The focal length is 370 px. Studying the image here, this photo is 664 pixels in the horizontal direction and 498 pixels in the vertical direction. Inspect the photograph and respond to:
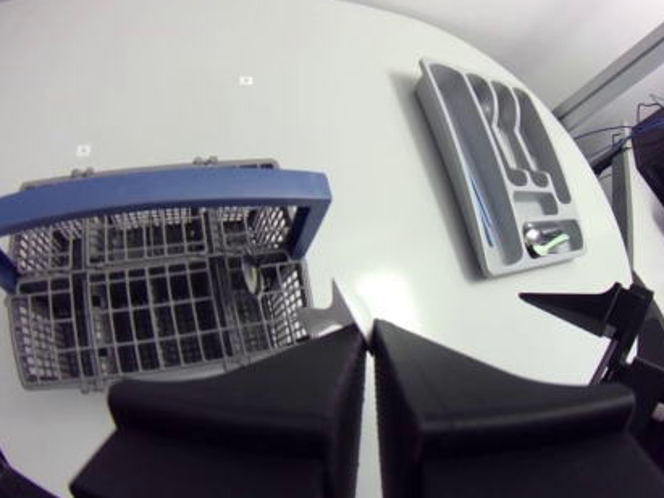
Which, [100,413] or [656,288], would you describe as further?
[656,288]

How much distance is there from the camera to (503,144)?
0.571 meters

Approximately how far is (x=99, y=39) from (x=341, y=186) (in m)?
0.429

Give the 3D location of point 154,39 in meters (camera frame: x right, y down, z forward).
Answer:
(-0.268, -0.297, 0.425)

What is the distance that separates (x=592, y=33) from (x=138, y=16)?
113.5cm

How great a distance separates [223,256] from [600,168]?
1.503 meters

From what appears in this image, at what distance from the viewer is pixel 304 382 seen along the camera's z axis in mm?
56

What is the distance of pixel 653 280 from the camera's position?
70.3 cm

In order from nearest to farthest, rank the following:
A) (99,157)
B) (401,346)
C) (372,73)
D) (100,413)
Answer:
(401,346) < (100,413) < (99,157) < (372,73)

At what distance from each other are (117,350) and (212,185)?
0.131 meters

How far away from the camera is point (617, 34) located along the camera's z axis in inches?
28.31

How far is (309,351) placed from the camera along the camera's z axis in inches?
2.98

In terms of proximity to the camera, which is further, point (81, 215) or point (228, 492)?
point (81, 215)

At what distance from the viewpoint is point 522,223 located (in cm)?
49.1

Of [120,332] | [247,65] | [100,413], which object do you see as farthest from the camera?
[247,65]

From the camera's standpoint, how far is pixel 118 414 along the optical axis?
41 mm

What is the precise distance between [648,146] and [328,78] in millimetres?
1151

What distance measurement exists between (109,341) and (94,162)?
245 mm

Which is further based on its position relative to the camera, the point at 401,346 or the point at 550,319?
the point at 550,319

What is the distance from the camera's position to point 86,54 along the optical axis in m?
0.379

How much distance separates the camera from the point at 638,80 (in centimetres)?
55.3

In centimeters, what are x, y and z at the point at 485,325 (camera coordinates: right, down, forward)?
(20.2, 10.4, 44.9)

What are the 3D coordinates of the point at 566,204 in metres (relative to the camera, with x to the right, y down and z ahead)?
(0.417, -0.077, 0.556)
